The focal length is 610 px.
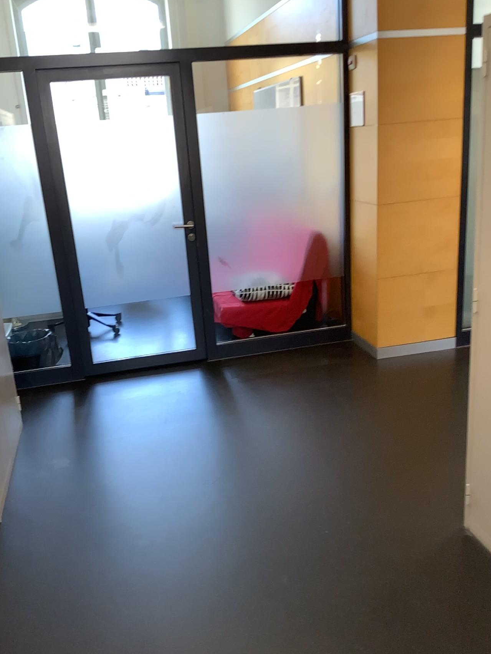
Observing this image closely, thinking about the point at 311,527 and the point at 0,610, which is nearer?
the point at 0,610

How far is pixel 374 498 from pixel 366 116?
7.79 ft

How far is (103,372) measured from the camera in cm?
434

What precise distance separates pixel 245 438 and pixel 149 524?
0.85 metres

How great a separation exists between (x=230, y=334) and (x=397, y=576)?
2.62 metres

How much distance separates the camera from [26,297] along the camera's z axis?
4126mm

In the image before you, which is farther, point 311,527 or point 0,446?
point 0,446

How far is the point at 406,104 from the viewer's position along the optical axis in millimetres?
3900

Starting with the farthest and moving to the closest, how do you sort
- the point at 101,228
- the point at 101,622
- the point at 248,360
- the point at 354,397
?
1. the point at 248,360
2. the point at 101,228
3. the point at 354,397
4. the point at 101,622

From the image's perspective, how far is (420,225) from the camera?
4151 millimetres

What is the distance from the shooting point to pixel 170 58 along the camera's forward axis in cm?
389

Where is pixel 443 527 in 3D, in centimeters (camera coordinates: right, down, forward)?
(80, 81, 252)

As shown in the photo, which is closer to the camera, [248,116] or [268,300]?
[248,116]

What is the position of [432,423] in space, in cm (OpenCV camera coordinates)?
(103, 53, 340)

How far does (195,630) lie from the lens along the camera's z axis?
2.07m

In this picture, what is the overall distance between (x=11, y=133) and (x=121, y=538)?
2.65 meters

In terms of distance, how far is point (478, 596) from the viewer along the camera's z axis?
215cm

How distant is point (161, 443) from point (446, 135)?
2.69 meters

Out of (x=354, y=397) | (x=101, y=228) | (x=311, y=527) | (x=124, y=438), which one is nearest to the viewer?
(x=311, y=527)

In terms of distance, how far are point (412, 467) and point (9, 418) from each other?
2.07 metres

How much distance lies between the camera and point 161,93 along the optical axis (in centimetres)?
399

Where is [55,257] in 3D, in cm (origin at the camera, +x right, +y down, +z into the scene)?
(-129, -47, 411)

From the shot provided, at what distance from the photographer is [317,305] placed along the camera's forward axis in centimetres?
474
